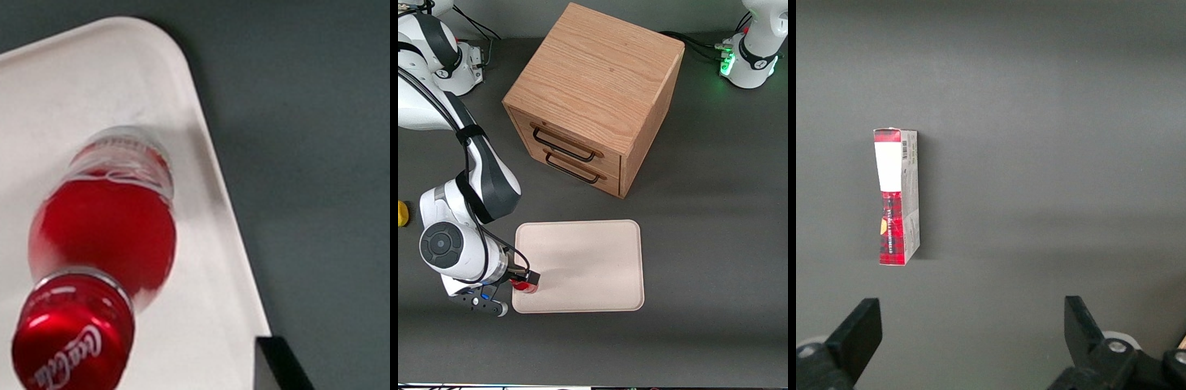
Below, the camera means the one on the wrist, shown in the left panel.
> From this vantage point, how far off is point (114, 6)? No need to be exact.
~0.29 m
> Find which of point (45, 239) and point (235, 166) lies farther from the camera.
Point (235, 166)
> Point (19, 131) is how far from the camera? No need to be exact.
~0.30 m
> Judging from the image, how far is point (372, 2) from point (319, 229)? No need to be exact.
~0.12 m
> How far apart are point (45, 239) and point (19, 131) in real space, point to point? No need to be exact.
~0.13 m
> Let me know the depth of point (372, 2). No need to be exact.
~0.30 m
